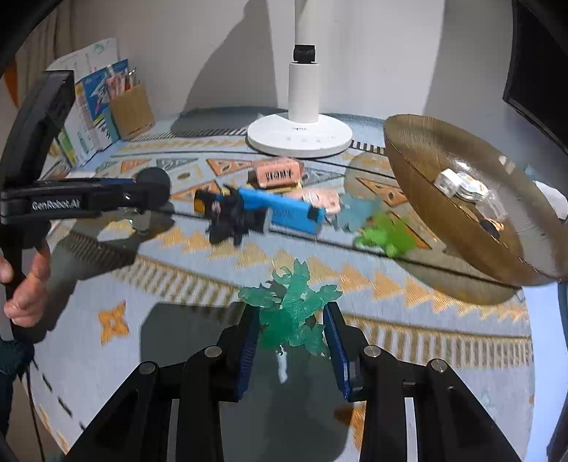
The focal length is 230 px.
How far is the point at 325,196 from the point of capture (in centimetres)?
21.1

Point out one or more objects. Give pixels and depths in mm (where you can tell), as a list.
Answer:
- amber ribbed bowl [466, 207]
- white cube [449, 183]: 214 mm
- lighter green toy [387, 235]: 170 mm
- cardboard pen holder [131, 110]: 371 mm

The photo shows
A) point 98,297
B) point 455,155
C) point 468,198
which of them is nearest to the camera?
point 98,297

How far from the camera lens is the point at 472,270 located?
0.522 ft

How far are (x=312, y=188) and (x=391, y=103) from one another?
26.6 cm

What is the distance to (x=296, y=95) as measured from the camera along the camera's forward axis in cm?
29.7

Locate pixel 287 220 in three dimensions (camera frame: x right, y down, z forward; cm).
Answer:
(0.3, -0.9, 19.0)

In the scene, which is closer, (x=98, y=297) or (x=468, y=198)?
(x=98, y=297)

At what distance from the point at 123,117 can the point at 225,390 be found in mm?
566

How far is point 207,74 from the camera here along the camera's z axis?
37.0 cm

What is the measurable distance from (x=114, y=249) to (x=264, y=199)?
0.17m

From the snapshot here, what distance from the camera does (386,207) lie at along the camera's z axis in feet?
0.71

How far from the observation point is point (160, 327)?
0.444 feet

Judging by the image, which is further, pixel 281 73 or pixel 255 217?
pixel 281 73

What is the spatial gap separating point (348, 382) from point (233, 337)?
0.153 feet

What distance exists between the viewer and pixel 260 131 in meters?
0.31

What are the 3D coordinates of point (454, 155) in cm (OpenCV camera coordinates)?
(25.1, -11.9, 25.3)

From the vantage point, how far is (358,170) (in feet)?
0.86
